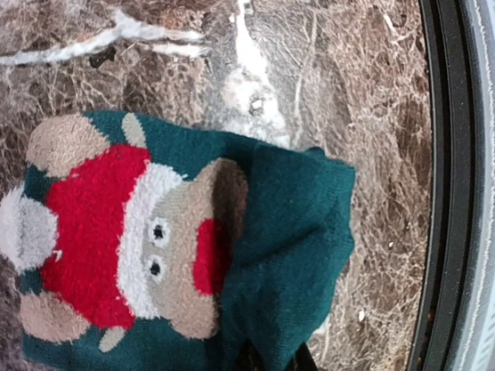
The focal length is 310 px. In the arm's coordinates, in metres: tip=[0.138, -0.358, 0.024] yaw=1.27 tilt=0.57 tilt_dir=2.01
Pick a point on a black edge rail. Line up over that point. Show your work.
Black edge rail: pixel (454, 123)
Where the gripper would land: (259, 330)
Offset right in the picture ≈ 0.115 m
Offset up in the picture ≈ 0.082 m
Picture right, in the arm's axes = (cos(yaw), sin(yaw)) = (cos(1.27), sin(1.27)) = (0.296, 0.955)
Picture up, in the arm's axes = (-sin(yaw), cos(yaw)) = (-0.955, 0.296)
Move = offset right × picture right + offset up × picture up = 0.115 × (0.296, 0.955) + 0.082 × (-0.955, 0.296) = (-0.044, 0.134) m
Target = tip + move = (0.138, -0.358) + (-0.044, 0.134) = (0.094, -0.224) m
Length of the move = √((-0.044)² + 0.134²) = 0.141 m
Lined up to begin with (within 0.02 m)? 0.141 ≥ 0.02, so no
